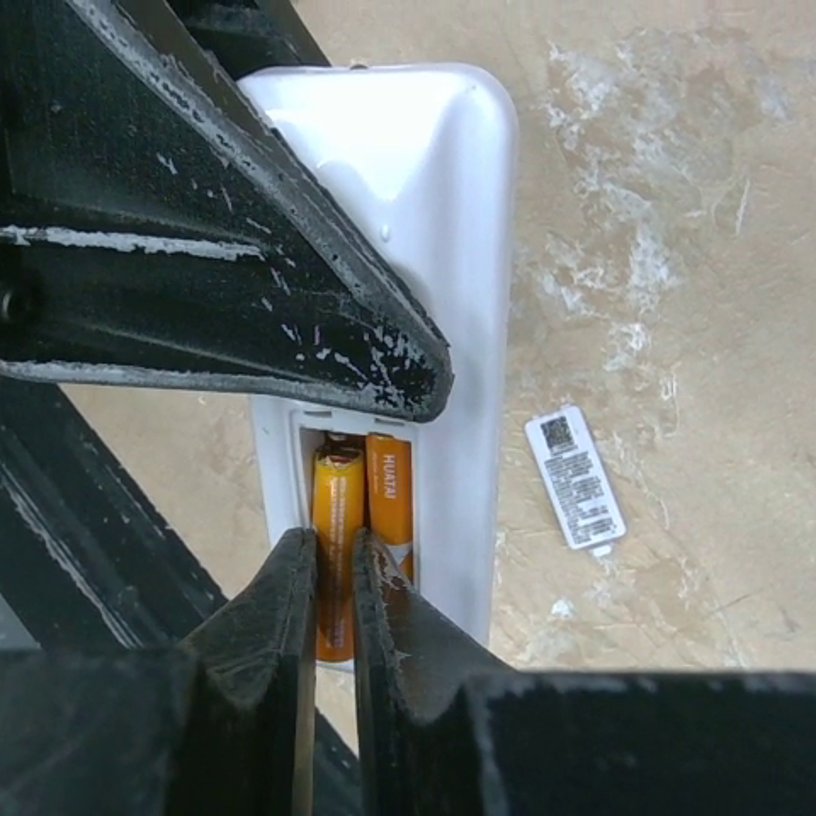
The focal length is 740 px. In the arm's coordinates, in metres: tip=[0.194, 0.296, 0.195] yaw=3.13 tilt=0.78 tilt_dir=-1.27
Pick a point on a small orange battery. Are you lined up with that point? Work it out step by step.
Small orange battery: at (340, 483)
Going straight down, the gripper lands at: (463, 448)
Gap right in the image ≈ 0.004 m
Gap up in the image ≈ 0.014 m, ignoring height (the point only appears below the landing spot because of the viewpoint)
Image right, in the arm's axes = (cos(yaw), sin(yaw)) = (cos(3.13), sin(3.13)) = (-1.000, 0.012)
Image up, in the arm's axes = (-sin(yaw), cos(yaw)) = (-0.012, -1.000)
Move = gap right × image right + gap up × image up = 0.004 × (-1.000, 0.012) + 0.014 × (-0.012, -1.000) = (-0.004, -0.014) m
New position = tip + move = (0.194, 0.296) + (-0.004, -0.014) = (0.190, 0.282) m
Distance to move = √((-0.004)² + (-0.014)²) = 0.015 m
Lined up (within 0.02 m)? 0.015 < 0.02, so yes
